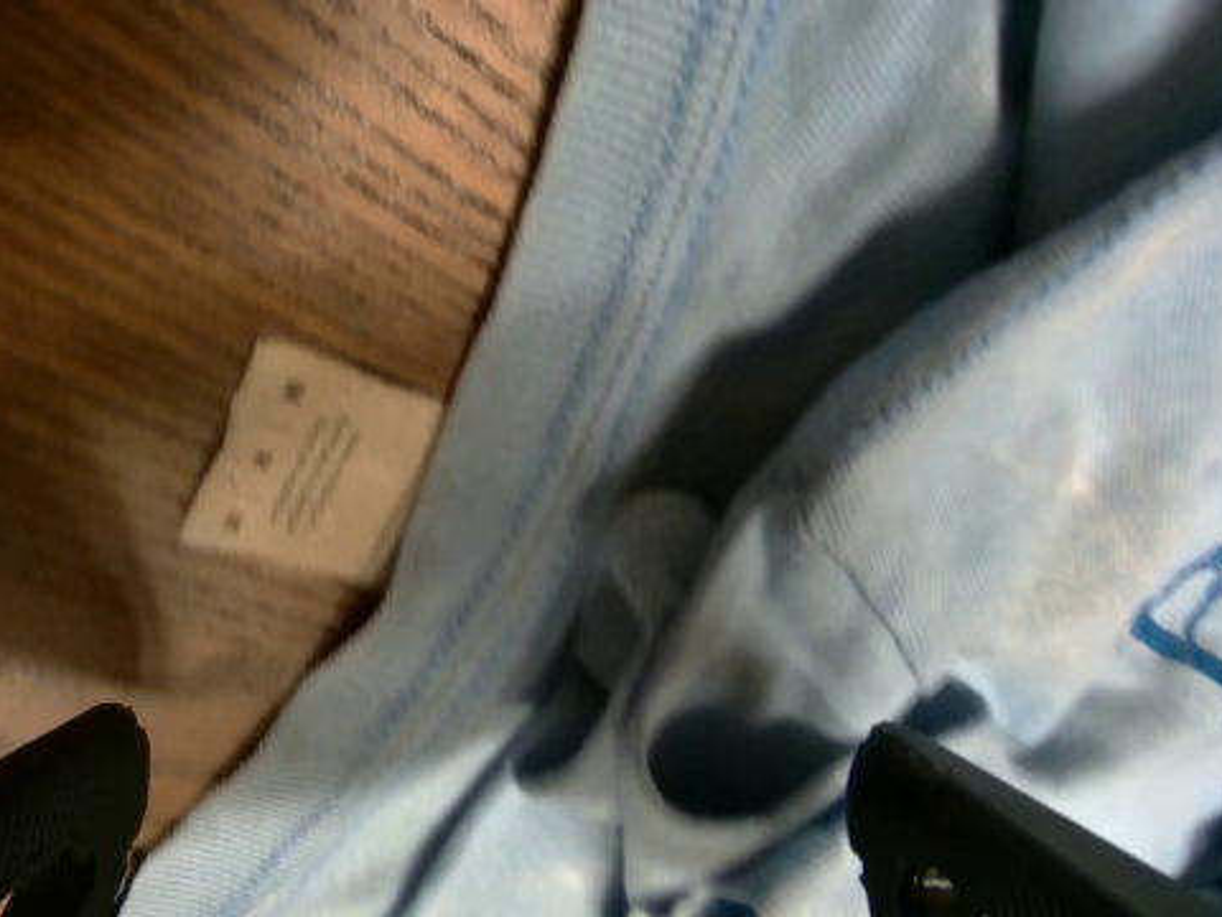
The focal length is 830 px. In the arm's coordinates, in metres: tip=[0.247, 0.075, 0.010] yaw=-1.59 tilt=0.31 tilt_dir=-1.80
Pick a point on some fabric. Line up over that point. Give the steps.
Fabric: at (719, 569)
Going straight down, the gripper lands at: (453, 635)
Offset right in the image ≈ 0.026 m
Offset up in the image ≈ 0.020 m
Image right, in the arm's axes = (cos(yaw), sin(yaw)) = (cos(-1.59), sin(-1.59)) = (-0.019, -1.000)
Image up, in the arm's axes = (-sin(yaw), cos(yaw)) = (1.000, -0.019)
Move = offset right × image right + offset up × image up = 0.026 × (-0.019, -1.000) + 0.020 × (1.000, -0.019) = (0.020, -0.026) m
Goal = tip + move = (0.247, 0.075) + (0.020, -0.026) = (0.267, 0.049) m
Length of the move = √(0.020² + (-0.026)²) = 0.033 m
Lined up already (within 0.02 m)? 0.033 ≥ 0.02, so no
